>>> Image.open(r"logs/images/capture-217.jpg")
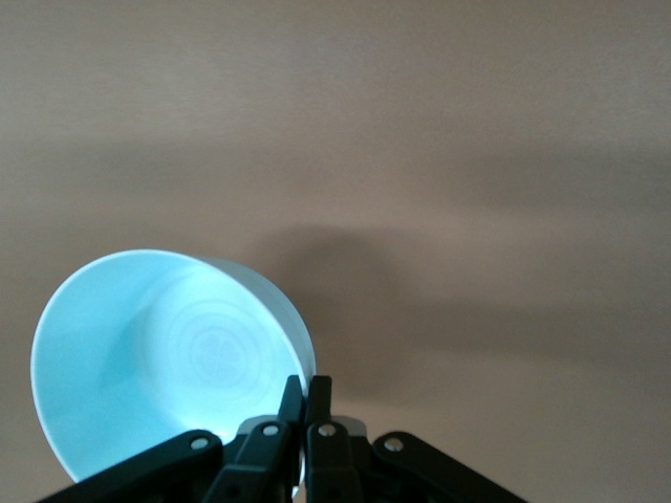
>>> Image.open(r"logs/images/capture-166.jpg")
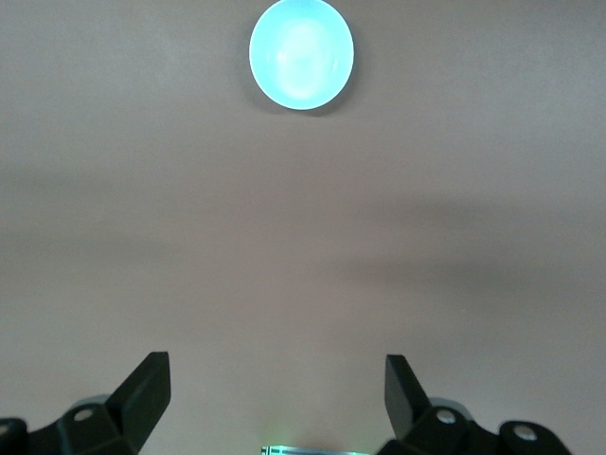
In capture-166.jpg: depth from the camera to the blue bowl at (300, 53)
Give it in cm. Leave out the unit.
45.4
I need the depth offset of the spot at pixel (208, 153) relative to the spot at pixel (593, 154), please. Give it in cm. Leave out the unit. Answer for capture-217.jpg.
3.5
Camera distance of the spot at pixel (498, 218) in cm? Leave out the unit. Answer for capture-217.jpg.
22.2
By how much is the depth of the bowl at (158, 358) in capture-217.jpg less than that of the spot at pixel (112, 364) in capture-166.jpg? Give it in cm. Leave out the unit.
40.0
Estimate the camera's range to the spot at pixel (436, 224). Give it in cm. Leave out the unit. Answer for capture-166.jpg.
50.8
